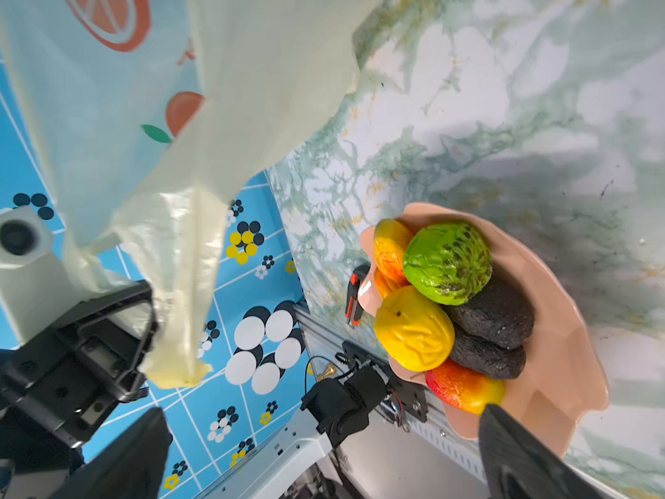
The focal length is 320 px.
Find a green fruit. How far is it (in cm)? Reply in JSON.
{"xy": [449, 256], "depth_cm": 25.2}
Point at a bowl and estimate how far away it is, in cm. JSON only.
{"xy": [559, 386], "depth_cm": 27.4}
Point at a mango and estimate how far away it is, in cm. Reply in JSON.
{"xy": [414, 327], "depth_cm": 29.3}
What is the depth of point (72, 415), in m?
0.20
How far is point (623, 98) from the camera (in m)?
0.20
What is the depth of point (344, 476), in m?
1.00
